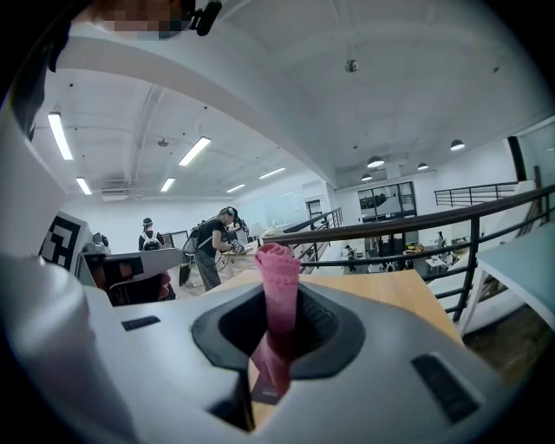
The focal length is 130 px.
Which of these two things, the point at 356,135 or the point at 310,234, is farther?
the point at 356,135

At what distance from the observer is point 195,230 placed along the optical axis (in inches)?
54.25

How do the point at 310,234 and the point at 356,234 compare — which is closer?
the point at 356,234

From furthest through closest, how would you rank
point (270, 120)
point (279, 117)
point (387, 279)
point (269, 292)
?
1. point (279, 117)
2. point (270, 120)
3. point (387, 279)
4. point (269, 292)

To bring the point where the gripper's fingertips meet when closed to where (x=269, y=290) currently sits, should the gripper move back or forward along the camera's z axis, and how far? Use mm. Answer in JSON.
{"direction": "back", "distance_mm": 22}

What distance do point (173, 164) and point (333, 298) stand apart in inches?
202.55

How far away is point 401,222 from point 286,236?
0.766 metres

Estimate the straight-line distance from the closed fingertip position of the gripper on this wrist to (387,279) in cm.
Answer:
71.7

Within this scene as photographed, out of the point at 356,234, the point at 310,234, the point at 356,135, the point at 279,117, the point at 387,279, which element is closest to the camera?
the point at 387,279

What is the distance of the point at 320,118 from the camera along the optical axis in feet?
8.717

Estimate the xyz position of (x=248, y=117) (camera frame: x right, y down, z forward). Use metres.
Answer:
(-0.318, -0.973, 1.073)

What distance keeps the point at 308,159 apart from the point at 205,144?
2.075m

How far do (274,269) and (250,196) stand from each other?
6338mm

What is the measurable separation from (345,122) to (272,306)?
4.077 meters

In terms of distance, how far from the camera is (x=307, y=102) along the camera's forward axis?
2.198 metres

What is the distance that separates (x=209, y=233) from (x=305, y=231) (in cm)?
111.8

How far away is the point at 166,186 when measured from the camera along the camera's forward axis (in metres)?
3.449

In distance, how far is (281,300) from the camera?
8.4cm

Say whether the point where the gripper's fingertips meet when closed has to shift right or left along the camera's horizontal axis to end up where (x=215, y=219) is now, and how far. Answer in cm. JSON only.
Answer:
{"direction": "left", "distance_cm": 78.2}

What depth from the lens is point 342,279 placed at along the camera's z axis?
2.090 feet

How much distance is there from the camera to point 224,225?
1.535 metres

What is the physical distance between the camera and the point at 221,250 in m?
1.414

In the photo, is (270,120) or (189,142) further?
(189,142)

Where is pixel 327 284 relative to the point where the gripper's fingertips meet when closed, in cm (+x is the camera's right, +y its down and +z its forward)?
(25.8, 31.1, 52.5)

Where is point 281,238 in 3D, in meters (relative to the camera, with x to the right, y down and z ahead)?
(0.005, 0.166, 0.991)

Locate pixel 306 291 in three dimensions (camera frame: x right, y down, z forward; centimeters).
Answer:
(1.8, 5.4, 8.4)

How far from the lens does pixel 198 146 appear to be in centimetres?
218.6
